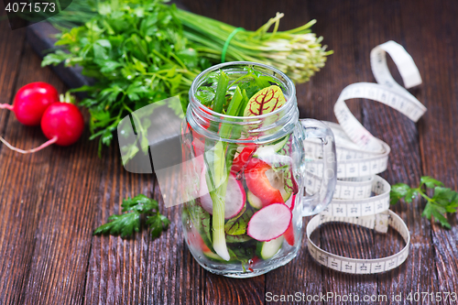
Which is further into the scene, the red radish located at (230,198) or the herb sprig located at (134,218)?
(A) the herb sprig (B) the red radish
A
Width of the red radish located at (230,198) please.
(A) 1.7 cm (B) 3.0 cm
B
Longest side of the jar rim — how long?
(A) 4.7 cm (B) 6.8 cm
B
